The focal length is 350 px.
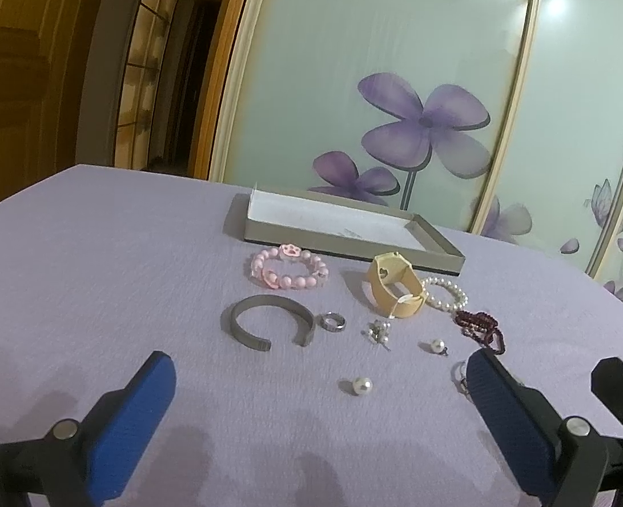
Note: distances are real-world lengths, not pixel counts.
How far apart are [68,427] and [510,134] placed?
119.1 centimetres

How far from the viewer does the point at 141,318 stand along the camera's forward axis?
0.239 metres

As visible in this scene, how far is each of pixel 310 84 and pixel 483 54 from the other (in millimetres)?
537

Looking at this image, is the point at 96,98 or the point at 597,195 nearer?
the point at 597,195

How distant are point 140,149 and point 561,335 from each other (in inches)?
137.34

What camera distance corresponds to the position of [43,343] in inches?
7.17

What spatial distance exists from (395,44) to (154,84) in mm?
2904

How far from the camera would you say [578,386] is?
0.260m

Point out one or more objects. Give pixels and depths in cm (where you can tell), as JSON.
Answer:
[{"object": "grey cuff", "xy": [266, 321], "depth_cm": 27.5}, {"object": "purple cloth", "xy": [67, 284], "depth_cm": 24.7}, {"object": "shallow grey tray", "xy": [266, 228], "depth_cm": 39.9}, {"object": "ring", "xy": [332, 322]}, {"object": "tan watch", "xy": [393, 285]}, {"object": "pearl bracelet", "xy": [445, 293]}]

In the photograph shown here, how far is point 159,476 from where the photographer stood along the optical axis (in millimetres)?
134

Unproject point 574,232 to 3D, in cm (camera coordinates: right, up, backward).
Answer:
(109.7, 9.0, -116.7)

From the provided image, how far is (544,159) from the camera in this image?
1.008 m

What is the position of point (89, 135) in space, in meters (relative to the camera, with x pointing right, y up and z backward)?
(-1.467, 0.773, -1.879)

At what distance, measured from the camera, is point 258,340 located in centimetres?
23.8

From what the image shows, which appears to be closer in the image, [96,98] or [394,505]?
[394,505]

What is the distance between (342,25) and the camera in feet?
2.576

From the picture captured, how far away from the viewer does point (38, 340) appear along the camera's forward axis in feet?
0.597

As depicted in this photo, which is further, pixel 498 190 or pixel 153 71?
pixel 153 71
